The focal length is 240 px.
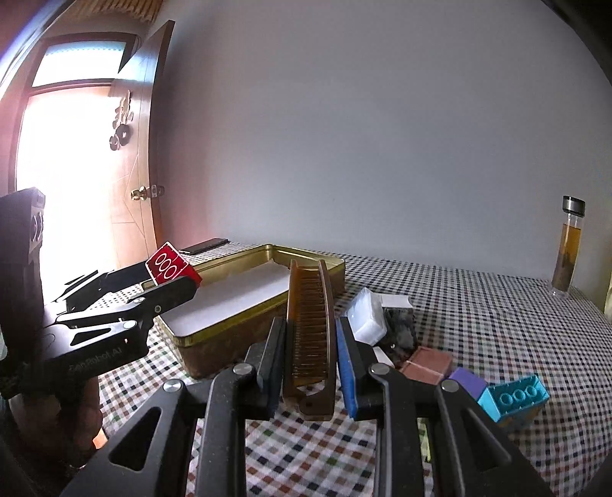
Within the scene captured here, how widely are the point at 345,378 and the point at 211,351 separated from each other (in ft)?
0.55

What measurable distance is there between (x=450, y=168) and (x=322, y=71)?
0.41 meters

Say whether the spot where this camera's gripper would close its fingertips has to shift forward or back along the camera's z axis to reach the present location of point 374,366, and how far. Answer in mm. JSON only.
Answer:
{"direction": "back", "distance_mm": 53}

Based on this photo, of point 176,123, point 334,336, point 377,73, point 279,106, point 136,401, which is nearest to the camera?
point 334,336

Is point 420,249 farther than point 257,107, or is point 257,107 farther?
point 257,107

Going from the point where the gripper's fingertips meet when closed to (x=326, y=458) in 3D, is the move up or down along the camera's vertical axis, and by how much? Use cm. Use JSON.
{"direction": "down", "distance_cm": 10.1}

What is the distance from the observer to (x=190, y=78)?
2.182 feet

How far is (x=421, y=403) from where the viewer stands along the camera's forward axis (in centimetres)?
6.1

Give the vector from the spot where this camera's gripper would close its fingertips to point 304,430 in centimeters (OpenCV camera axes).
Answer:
(-0.5, 9.3, 1.8)

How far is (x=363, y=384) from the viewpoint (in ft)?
0.23

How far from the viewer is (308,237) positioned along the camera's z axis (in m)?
0.63

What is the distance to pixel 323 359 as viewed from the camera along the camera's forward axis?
0.10 meters

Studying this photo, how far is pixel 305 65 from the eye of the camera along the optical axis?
474mm

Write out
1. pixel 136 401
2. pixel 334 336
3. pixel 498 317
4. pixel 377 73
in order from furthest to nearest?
1. pixel 377 73
2. pixel 498 317
3. pixel 136 401
4. pixel 334 336

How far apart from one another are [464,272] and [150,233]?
3.669ft

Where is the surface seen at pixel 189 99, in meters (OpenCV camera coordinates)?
(-0.491, -0.671, 0.698)

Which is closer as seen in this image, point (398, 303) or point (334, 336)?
point (334, 336)

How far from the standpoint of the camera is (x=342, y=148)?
1.695ft

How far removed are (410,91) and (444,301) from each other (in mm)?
455

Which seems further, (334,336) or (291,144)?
(291,144)

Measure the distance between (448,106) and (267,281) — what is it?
540mm

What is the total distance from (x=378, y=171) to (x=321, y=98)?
0.24 m

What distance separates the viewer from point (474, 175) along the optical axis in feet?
1.28

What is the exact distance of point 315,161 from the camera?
1.835ft

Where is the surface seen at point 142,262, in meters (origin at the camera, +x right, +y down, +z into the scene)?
(-0.152, 0.000, 0.176)

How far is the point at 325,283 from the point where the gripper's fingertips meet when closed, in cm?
2.6

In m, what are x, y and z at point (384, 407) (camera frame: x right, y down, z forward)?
(0.022, 0.043, 0.058)
